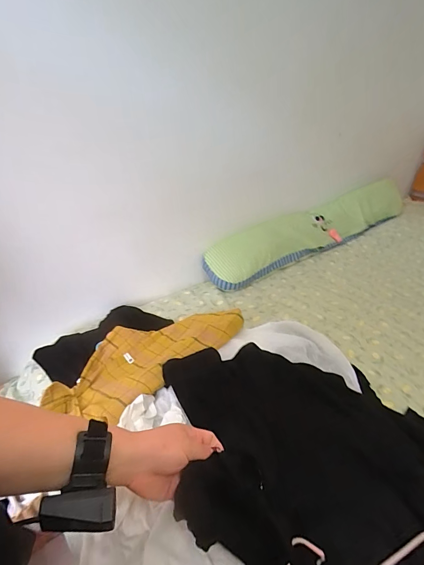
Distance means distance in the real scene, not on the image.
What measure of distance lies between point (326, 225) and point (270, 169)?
1.683 feet

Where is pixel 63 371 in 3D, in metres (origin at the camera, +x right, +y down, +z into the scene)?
(-0.427, 0.255, 0.912)

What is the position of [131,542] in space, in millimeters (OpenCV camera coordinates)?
(-133, 430, 524)

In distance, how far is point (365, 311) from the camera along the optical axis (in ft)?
3.55

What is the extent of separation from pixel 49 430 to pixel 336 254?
51.26 inches

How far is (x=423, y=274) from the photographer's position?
1.23m

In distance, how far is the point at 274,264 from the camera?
1275mm

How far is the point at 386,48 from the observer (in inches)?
27.42

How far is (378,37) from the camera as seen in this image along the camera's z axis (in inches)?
25.88

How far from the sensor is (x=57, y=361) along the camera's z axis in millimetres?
927

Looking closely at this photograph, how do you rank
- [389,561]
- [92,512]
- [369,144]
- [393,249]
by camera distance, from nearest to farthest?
[92,512], [389,561], [369,144], [393,249]

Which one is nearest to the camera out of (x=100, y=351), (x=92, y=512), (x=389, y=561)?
(x=92, y=512)

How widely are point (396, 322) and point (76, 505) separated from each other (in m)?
1.06

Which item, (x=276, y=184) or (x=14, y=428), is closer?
(x=14, y=428)

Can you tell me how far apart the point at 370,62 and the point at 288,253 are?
2.241 feet

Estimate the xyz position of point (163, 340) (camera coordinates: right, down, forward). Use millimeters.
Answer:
(-145, 173, 950)

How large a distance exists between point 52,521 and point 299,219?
4.068ft

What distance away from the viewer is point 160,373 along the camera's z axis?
2.456 feet

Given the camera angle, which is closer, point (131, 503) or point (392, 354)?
point (131, 503)

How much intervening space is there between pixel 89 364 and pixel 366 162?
1.15 meters

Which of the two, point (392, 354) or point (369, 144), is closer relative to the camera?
point (392, 354)

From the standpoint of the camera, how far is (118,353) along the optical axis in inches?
35.89

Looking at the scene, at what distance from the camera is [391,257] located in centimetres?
133.9
